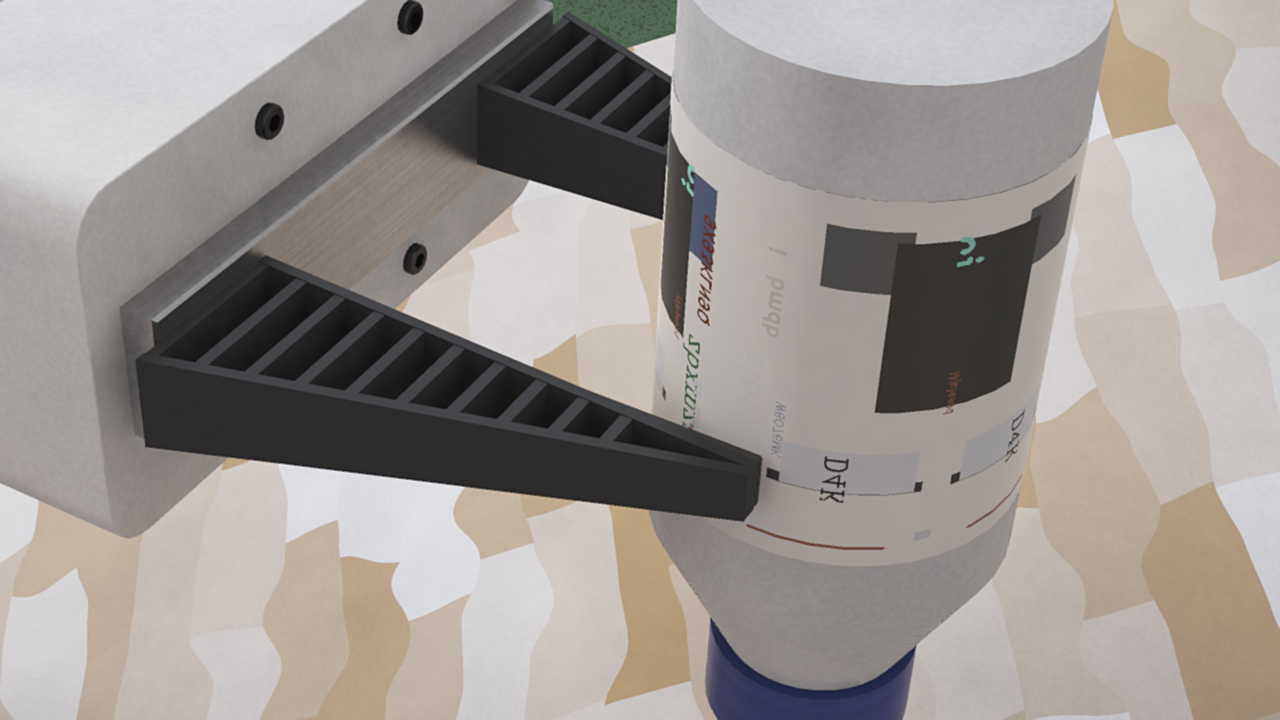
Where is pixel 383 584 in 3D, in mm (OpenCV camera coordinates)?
(-62, 55, 549)

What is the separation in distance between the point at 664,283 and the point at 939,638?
223 mm

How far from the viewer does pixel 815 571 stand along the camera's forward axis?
28.6cm

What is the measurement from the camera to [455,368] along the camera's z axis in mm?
289

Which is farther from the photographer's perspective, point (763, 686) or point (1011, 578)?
point (1011, 578)

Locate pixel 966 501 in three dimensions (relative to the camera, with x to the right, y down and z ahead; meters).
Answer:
(0.041, 0.018, 0.284)

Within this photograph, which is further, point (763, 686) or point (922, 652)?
point (922, 652)

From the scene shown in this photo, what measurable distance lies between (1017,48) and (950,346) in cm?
3.7

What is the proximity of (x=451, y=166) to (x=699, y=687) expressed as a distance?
0.192 meters

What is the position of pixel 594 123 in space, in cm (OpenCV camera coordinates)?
(-0.7, -3.5, 33.3)

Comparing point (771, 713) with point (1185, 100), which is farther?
point (1185, 100)

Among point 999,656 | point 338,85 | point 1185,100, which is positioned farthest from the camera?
point 1185,100

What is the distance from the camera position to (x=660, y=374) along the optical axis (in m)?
0.291

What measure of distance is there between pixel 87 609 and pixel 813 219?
1.208ft

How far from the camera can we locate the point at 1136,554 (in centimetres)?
48.5

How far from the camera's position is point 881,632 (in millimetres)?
293

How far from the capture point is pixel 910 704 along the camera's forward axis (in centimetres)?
47.7

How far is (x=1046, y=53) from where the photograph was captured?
0.817 ft

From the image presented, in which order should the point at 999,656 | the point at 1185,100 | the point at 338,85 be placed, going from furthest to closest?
1. the point at 1185,100
2. the point at 999,656
3. the point at 338,85

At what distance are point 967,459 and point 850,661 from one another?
39mm

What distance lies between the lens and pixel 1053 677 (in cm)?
47.0

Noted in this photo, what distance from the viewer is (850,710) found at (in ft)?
1.036
